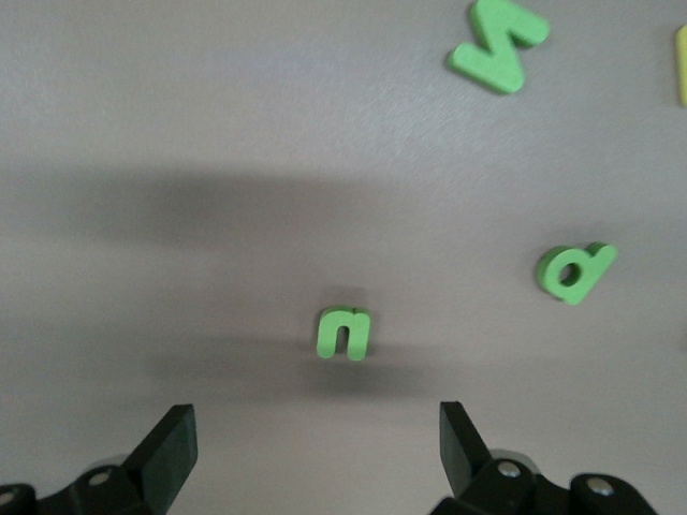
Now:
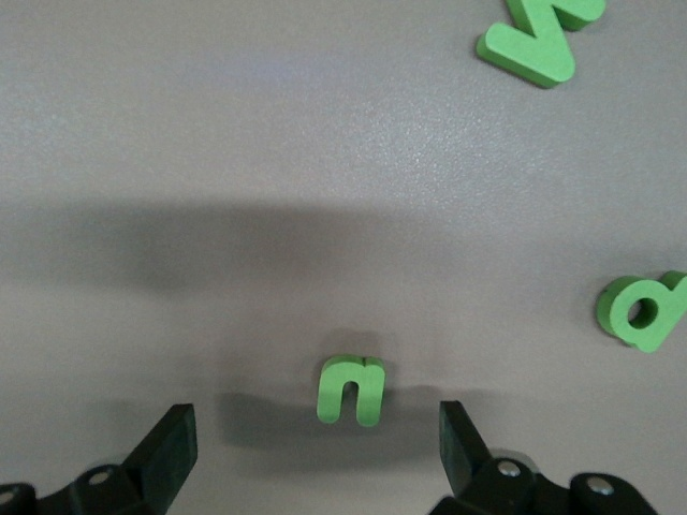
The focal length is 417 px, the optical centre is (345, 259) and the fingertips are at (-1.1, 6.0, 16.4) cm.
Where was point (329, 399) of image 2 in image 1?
[326, 339]
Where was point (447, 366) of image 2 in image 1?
[419, 316]
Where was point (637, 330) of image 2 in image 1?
[565, 288]
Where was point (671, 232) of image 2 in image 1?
[596, 211]
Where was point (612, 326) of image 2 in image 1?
[547, 285]
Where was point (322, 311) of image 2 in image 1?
[320, 271]
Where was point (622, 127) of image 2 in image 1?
[561, 127]
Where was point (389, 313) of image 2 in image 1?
[374, 273]
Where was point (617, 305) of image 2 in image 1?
[551, 268]
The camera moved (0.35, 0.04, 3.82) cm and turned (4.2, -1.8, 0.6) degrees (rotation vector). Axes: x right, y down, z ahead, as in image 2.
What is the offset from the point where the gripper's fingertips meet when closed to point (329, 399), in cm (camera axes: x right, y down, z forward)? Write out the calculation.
Same point in image 1: (326, 339)
Lens distortion: small
Corrected for the turn = (326, 339) rotated by (-4.2, 1.8, -0.6) degrees = (340, 371)
Parallax in y = 371 - 399 = -28 px
Pixels from centre = 371 - 259 = 112 px
Depth = (focal length * move down - pixels from centre * move ahead) / parallax = (417 * 0.04 - 112 * 3.82) / (-28) = (16.68 - 427.84) / (-28) = -411.16 / (-28) = 14.7 cm
Right of the camera = (x - centre x) * depth / focal length = (329 - 345) * 14.7 / 417 = -0.6 cm
Down from the camera = (y - centre y) * depth / focal length = (399 - 259) * 14.7 / 417 = 4.9 cm
Offset = (right, down, depth) - fingertips = (-0.6, 4.9, 14.7) - (-1.1, 6.0, 16.4) = (0.5, -1.1, -1.7) cm
If I closed now, would that point be between the fingertips? maybe
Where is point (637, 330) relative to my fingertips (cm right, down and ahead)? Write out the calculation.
Same point in image 1: (565, 288)
Lens distortion: small
Corrected for the turn = (565, 288) rotated by (-4.2, 1.8, -0.6) degrees = (584, 317)
Parallax in x = 584 - 637 = -53 px
Pixels from centre = 584 - 345 = 239 px
Depth = (focal length * move right - pixels from centre * move ahead) / parallax = (417 * 0.35 - 239 * 3.82) / (-53) = (145.95 - 912.98) / (-53) = -767.03 / (-53) = 14.5 cm
Right of the camera = (x - centre x) * depth / focal length = (637 - 345) * 14.5 / 417 = 10.2 cm
Down from the camera = (y - centre y) * depth / focal length = (330 - 259) * 14.5 / 417 = 2.5 cm
Offset = (right, down, depth) - fingertips = (10.2, 2.5, 14.5) - (-1.1, 6.0, 16.4) = (11.3, -3.5, -1.9) cm
If I closed now, would that point be between the fingertips? no
